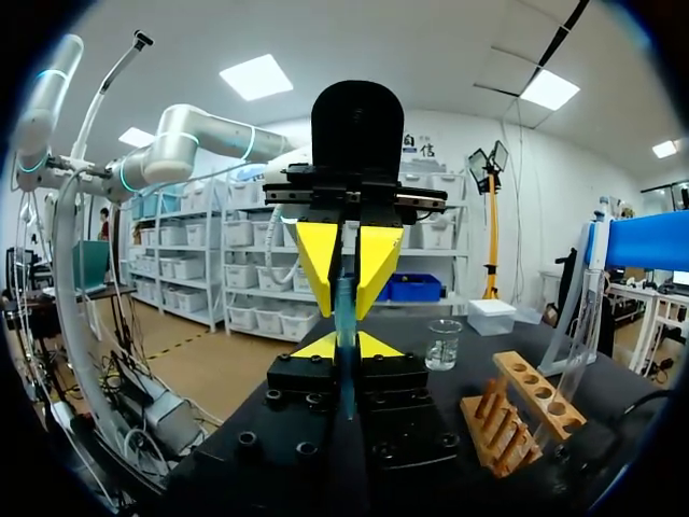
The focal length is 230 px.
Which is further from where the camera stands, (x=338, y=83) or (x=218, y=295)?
(x=218, y=295)

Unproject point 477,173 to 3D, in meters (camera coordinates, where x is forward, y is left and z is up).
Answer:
(1.861, -1.243, 0.755)

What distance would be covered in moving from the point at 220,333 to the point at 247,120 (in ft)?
8.77

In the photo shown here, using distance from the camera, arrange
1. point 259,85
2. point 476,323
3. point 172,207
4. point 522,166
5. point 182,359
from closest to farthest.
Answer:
point 476,323 < point 182,359 < point 259,85 < point 522,166 < point 172,207

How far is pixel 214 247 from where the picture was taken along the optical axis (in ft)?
7.41

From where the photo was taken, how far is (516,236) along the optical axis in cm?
207.1

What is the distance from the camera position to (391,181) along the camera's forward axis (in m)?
0.16

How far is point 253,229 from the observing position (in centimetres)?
207.0

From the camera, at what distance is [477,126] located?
7.008ft

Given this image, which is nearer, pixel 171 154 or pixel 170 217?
pixel 171 154

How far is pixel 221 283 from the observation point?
237.2cm

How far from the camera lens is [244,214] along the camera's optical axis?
8.270 feet

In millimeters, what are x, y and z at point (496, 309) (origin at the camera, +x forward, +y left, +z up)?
(478, -377, -147)

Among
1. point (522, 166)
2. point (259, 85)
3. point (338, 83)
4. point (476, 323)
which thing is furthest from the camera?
point (522, 166)

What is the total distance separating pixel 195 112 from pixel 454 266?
234.4 cm

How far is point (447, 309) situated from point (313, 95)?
2.72 meters

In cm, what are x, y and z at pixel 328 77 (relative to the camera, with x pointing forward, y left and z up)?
(176.5, 20.2, 173.7)

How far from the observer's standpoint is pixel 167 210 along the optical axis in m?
2.48

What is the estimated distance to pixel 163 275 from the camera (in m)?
2.32

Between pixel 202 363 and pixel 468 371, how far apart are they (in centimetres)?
194.6

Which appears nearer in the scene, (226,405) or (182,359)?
(226,405)

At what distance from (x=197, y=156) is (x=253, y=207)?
6.353 ft

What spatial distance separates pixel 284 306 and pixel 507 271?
2.46 meters
